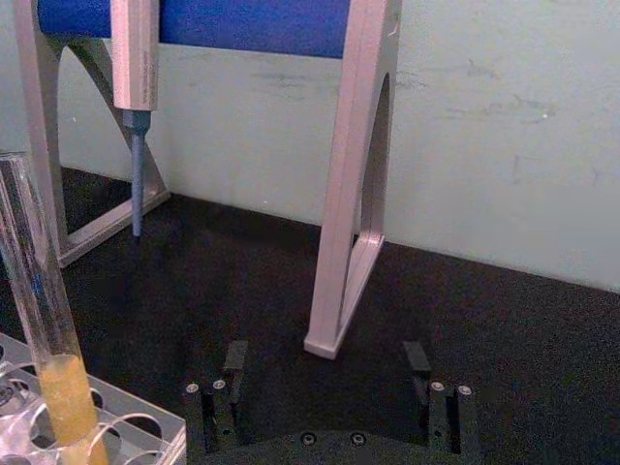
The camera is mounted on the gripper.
the camera and the grey-and-blue pipette stand located at (354, 174) less than 39 cm apart? -> Yes
Distance of the black table located at (504, 330) from the lens? In cm, please. Tell me briefly. -> 31.6 cm.
Along the viewing direction, how far away is point (493, 404)? In cm, please. Tell me briefly. -> 26.1 cm or so.
Is point (269, 153) further back in the scene than point (334, 21)? -> Yes
62 cm — is point (416, 124) closer than that to the camera? -> Yes
I'd like to know which is nearer the camera: point (18, 128) or point (383, 177). Tell me briefly. -> Should be point (383, 177).
Guess how far point (584, 181) is from the lens. In cm, please. Tell me briefly. -> About 32.7 cm.
